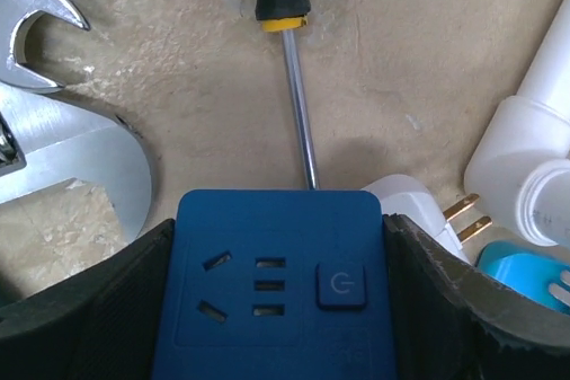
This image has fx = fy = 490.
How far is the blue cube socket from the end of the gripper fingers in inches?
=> roughly 1.6 inches
